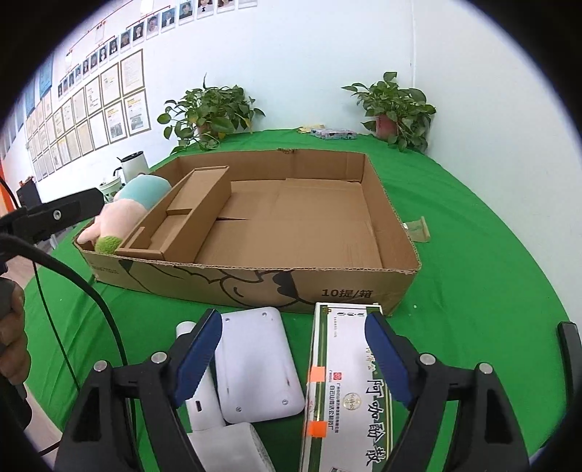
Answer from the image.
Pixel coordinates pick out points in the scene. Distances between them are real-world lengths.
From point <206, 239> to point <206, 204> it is five centimetres.
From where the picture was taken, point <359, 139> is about ninety-six centimetres away.
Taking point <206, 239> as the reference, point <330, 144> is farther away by fifty-one centimetres.
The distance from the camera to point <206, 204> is thirty-two centimetres.
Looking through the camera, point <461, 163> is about fifty-nine centimetres away.
